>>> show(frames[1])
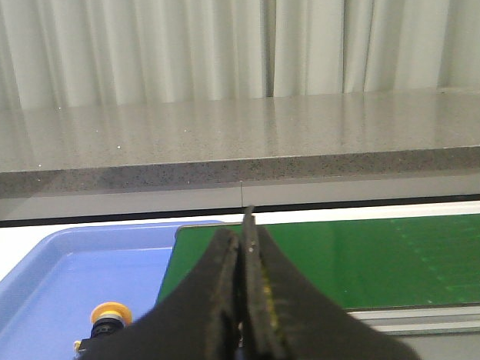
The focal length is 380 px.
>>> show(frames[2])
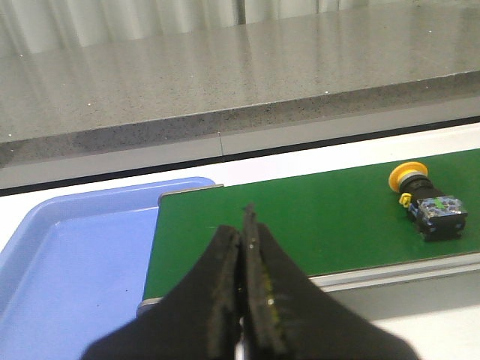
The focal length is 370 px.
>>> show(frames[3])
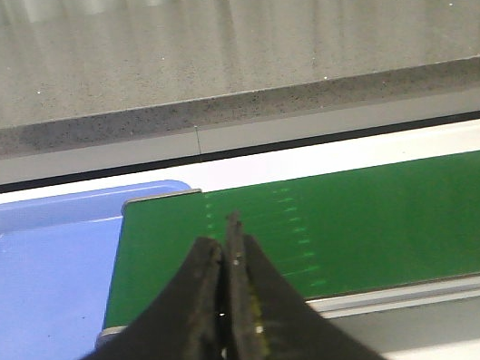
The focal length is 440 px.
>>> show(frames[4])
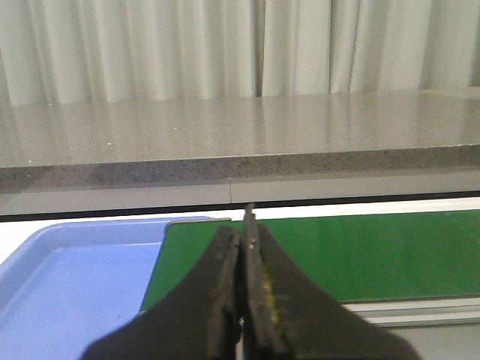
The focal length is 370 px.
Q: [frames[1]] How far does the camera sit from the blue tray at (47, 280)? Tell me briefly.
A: 18.9 inches from the camera.
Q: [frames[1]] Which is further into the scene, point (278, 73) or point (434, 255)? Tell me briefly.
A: Farther: point (278, 73)
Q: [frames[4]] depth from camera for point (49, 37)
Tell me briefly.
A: I'd say 42.6 inches.
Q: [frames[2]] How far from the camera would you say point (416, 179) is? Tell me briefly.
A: Roughly 14.2 inches.
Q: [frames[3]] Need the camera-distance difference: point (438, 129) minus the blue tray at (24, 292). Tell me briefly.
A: That's about 7.3 inches.
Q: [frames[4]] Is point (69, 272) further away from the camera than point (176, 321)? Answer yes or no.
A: yes
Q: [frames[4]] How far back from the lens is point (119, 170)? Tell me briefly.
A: Maybe 23.7 inches.
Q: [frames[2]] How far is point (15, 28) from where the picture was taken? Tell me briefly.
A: 41.1 inches from the camera.
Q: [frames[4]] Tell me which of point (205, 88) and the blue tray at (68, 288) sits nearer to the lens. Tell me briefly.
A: The blue tray at (68, 288), I think.
